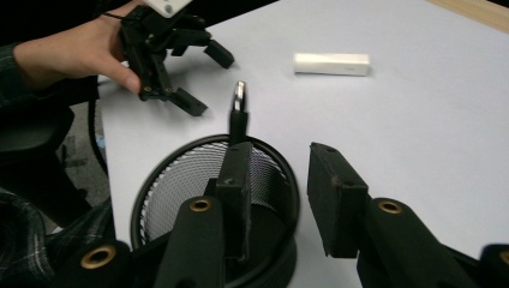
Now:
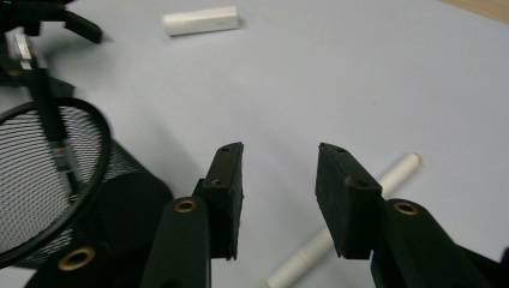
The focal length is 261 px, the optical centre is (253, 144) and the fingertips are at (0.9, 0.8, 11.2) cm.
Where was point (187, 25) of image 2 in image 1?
[316, 66]
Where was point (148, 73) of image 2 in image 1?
[272, 106]
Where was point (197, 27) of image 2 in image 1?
[325, 68]
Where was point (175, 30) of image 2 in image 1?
[303, 69]
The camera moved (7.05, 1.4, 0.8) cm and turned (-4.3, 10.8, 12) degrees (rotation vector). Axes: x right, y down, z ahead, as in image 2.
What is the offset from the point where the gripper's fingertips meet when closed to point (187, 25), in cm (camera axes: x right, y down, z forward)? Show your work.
Same point in image 1: (316, 66)
Lens distortion: small
Without the rotation = (316, 66) rotated by (4.3, -10.8, -12) degrees = (247, 40)
Disparity in x = 247 - 187 = 60 px
Pixels from centre = 247 - 253 = -6 px
Depth = (focal length * move right - pixels from centre * move ahead) / disparity = (261 * 7.05 - (-6) * 0.8) / 60 = (1840.05 - (-4.8)) / 60 = 1844.85 / 60 = 30.7 cm
Right of the camera = (x - centre x) * depth / focal length = (187 - 253) * 30.7 / 261 = -7.8 cm
Down from the camera = (y - centre y) * depth / focal length = (25 - 144) * 30.7 / 261 = -14.0 cm
From the fingertips = (right, down, depth) - fingertips = (-7.8, -14.0, 30.7) - (0.9, 0.8, 11.2) = (-8.7, -14.8, 19.5) cm
Is that point where the fingertips would close? no
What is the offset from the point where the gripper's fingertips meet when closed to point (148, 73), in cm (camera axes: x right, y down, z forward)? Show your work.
Same point in image 1: (272, 106)
Lens distortion: small
Without the rotation = (272, 106) rotated by (4.3, -10.8, -12) degrees = (212, 87)
Disparity in x = 212 - 148 = 64 px
Pixels from centre = 212 - 253 = -41 px
Depth = (focal length * move right - pixels from centre * move ahead) / disparity = (261 * 7.05 - (-41) * 0.8) / 64 = (1840.05 - (-32.8)) / 64 = 1872.85 / 64 = 29.3 cm
Right of the camera = (x - centre x) * depth / focal length = (148 - 253) * 29.3 / 261 = -11.8 cm
Down from the camera = (y - centre y) * depth / focal length = (73 - 144) * 29.3 / 261 = -8.0 cm
From the fingertips = (right, down, depth) - fingertips = (-11.8, -8.0, 29.3) - (0.9, 0.8, 11.2) = (-12.7, -8.8, 18.1) cm
Is that point where the fingertips would close? no
